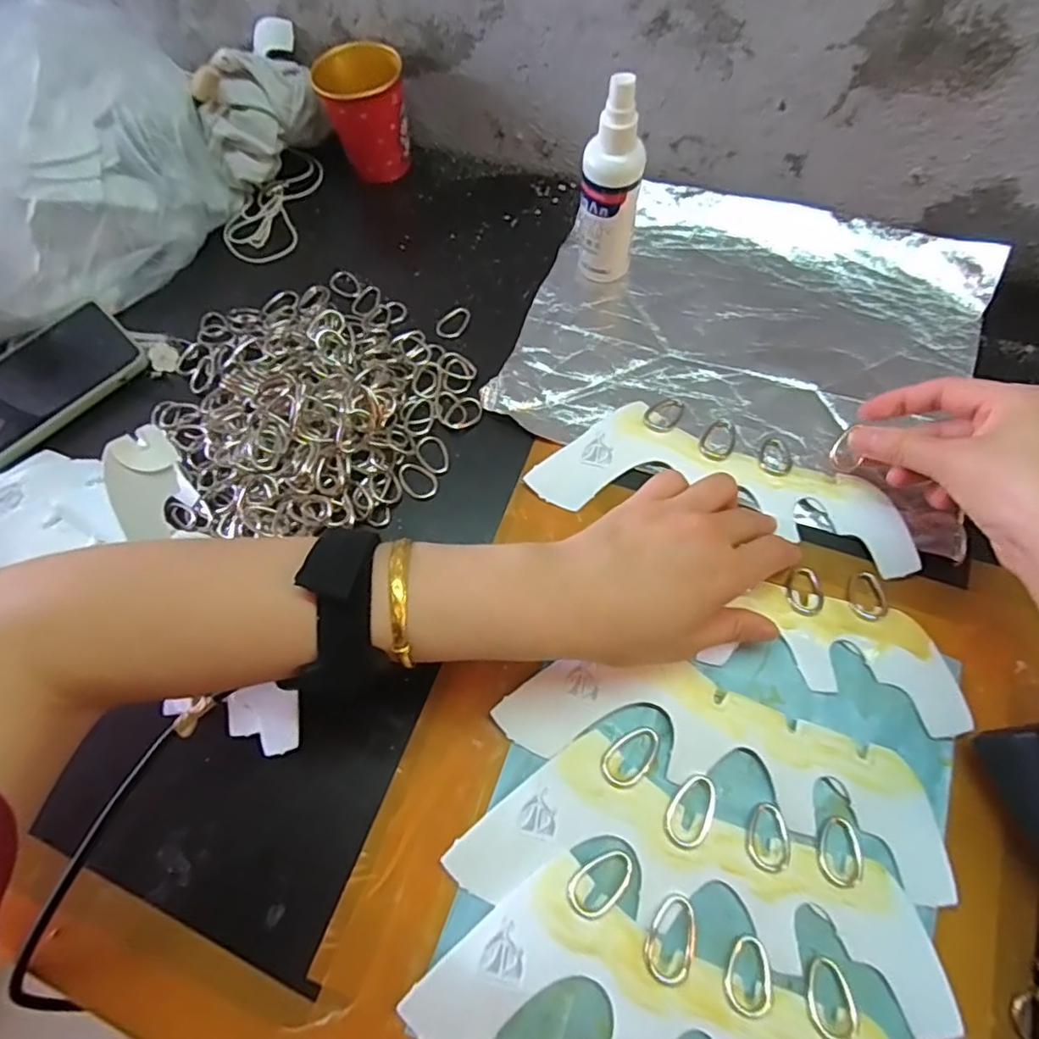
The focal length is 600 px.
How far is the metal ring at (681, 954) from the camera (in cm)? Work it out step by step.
Endpoints: (685, 896), (660, 983)
Actual size ≈ 4.1 cm
Apparent size = √((685 − 660)² + (983 − 896)²) = 91 px
Distance from the camera = focal length × actual size ÷ apparent size = 600 × 4.1 ÷ 91 = 27.0 cm
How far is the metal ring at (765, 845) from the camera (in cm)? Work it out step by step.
Endpoints: (769, 802), (769, 872)
Actual size ≈ 3.4 cm
Apparent size = 872 − 802 = 70 px
Distance from the camera = focal length × actual size ÷ apparent size = 600 × 3.4 ÷ 70 = 29.1 cm
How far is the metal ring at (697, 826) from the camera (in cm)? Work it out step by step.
Endpoints: (704, 775), (680, 848)
Actual size ≈ 3.7 cm
Apparent size = √((704 − 680)² + (848 − 775)²) = 77 px
Distance from the camera = focal length × actual size ÷ apparent size = 600 × 3.7 ÷ 77 = 28.8 cm
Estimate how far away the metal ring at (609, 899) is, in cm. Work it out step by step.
Endpoints: (573, 911), (630, 854)
Actual size ≈ 3.7 cm
Apparent size = √((630 − 573)² + (911 − 854)²) = 81 px
Distance from the camera = focal length × actual size ÷ apparent size = 600 × 3.7 ÷ 81 = 27.4 cm
